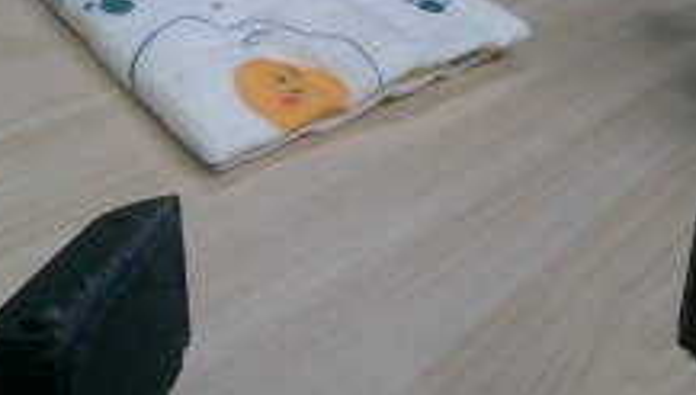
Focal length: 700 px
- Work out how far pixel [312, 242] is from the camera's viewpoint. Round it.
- 0.19 m.
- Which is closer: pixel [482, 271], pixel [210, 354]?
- Pixel [210, 354].
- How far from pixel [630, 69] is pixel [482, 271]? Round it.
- 0.16 m.
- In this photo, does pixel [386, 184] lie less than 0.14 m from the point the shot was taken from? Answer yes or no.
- No.
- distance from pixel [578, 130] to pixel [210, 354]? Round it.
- 0.17 m.
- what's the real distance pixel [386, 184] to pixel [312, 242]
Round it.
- 0.03 m.
